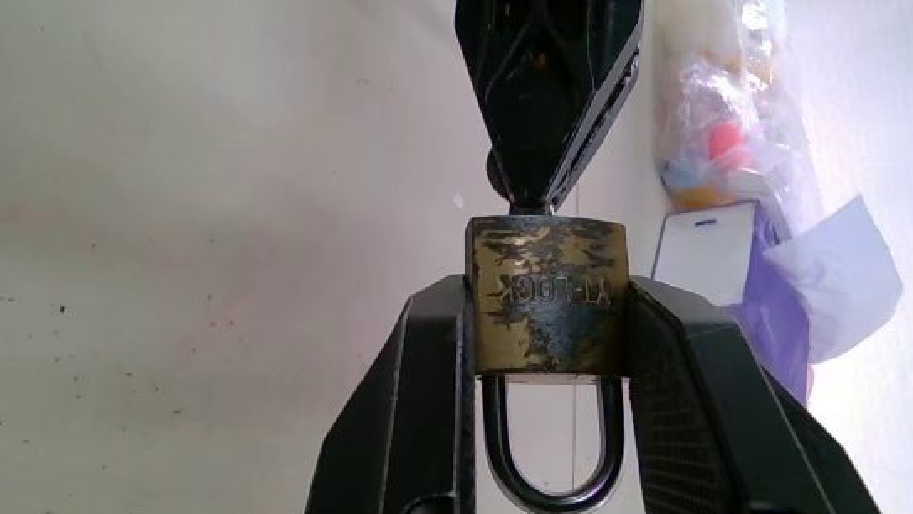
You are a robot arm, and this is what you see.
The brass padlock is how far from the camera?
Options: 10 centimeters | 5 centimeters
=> 10 centimeters
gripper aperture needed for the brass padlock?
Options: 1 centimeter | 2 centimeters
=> 2 centimeters
